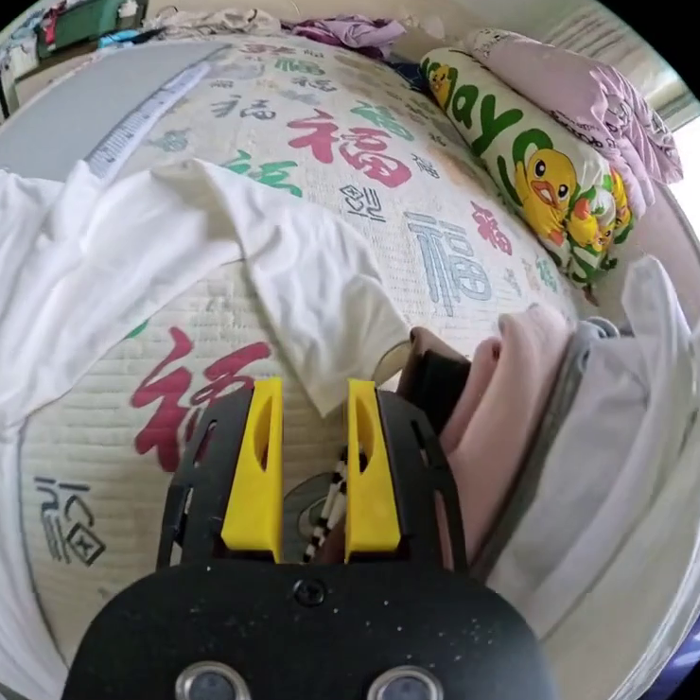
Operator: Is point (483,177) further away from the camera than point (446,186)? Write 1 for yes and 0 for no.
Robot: 1
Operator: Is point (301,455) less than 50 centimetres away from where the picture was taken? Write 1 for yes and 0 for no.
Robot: 1
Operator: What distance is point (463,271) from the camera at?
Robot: 38.3 centimetres
